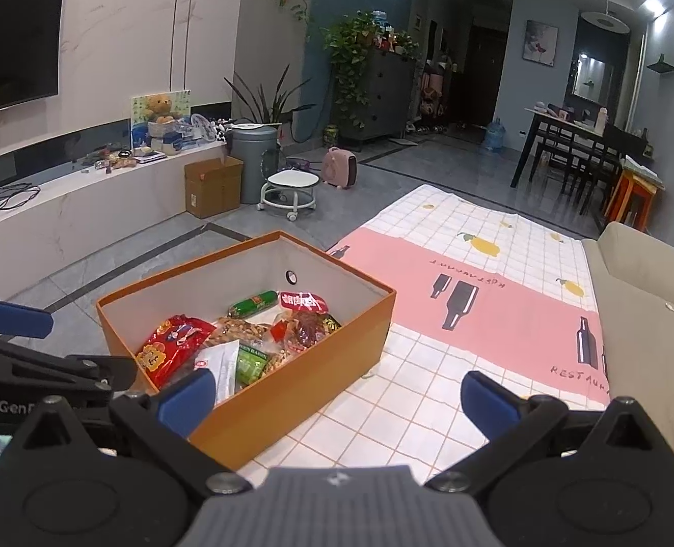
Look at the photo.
If I'm looking through this camera, how far away is the spot at pixel (341,102)? A rough figure will do. Say it as you would aloud.
Answer:
three hundred ten centimetres
Please report the distance between the lens and the spot at pixel (320,409). A rough figure will do. Say it as you would aloud.
Answer:
forty-three centimetres
which one is more distant the spot at pixel (605,468) or the spot at pixel (105,202)
Answer:
the spot at pixel (105,202)
Please give distance of the spot at pixel (145,254) from the spot at pixel (105,202). A rough figure will do. Say it as you would aloud.
Answer:
twenty-nine centimetres
Give me the range from the camera to the spot at pixel (145,254). A rough figure will do. Say it as you would aloud.
Answer:
one hundred forty-five centimetres
In this picture, how far from the camera is the spot at pixel (500,309)? A rough figure will do. Say it as you would aloud.
Answer:
sixty-six centimetres
